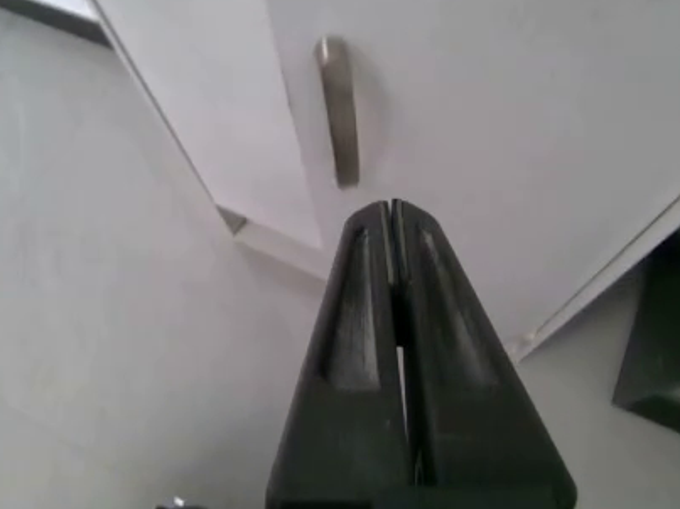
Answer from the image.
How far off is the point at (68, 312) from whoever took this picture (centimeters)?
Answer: 98.5 cm
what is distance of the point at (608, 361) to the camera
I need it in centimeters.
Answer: 88.9 cm
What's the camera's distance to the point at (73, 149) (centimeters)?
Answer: 113.6 cm
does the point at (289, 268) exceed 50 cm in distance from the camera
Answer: yes
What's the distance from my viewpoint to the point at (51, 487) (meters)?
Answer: 0.901 m
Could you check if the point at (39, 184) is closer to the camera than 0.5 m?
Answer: no
